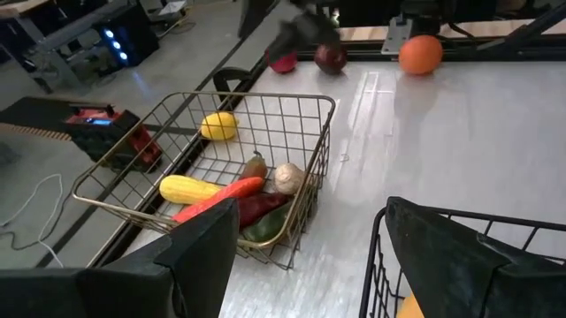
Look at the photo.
> right shift needed to reach the carrot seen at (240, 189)?
no
> Would a 61cm advance of the TCP along its approach vector fall short of the carrot?
no
